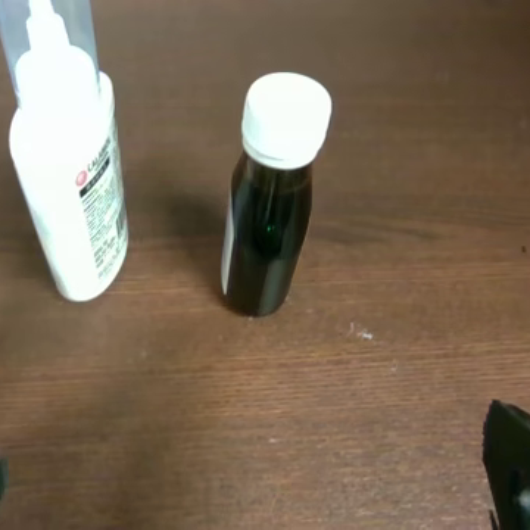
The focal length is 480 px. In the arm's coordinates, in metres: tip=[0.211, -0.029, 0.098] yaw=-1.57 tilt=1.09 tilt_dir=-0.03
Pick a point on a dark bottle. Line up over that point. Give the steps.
Dark bottle: pixel (273, 199)
Spot straight below the gripper: below the image
Gap right in the image ≈ 0.022 m
Gap up in the image ≈ 0.100 m
Image right, in the arm's axes = (cos(yaw), sin(yaw)) = (cos(-1.57), sin(-1.57)) = (0.001, -1.000)
Image up, in the arm's axes = (-sin(yaw), cos(yaw)) = (1.000, 0.001)
Move = gap right × image right + gap up × image up = 0.022 × (0.001, -1.000) + 0.100 × (1.000, 0.001) = (0.100, -0.022) m
Target = tip + move = (0.211, -0.029) + (0.100, -0.022) = (0.311, -0.051) m
Length of the move = √(0.100² + (-0.022)²) = 0.102 m
Lined up to begin with (within 0.02 m)? 0.102 ≥ 0.02, so no
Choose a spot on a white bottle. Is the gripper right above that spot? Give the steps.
White bottle: pixel (71, 199)
Spot straight below the gripper: below the image
Gap right in the image ≈ -0.054 m
Gap up in the image ≈ 0.101 m
Image right, in the arm's axes = (cos(yaw), sin(yaw)) = (cos(-1.57), sin(-1.57)) = (0.001, -1.000)
Image up, in the arm's axes = (-sin(yaw), cos(yaw)) = (1.000, 0.001)
Move = gap right × image right + gap up × image up = -0.054 × (0.001, -1.000) + 0.101 × (1.000, 0.001) = (0.101, 0.054) m
Target = tip + move = (0.211, -0.029) + (0.101, 0.054) = (0.312, 0.025) m
Length of the move = √(0.101² + 0.054²) = 0.115 m
Lined up (within 0.02 m)? 0.115 ≥ 0.02, so no
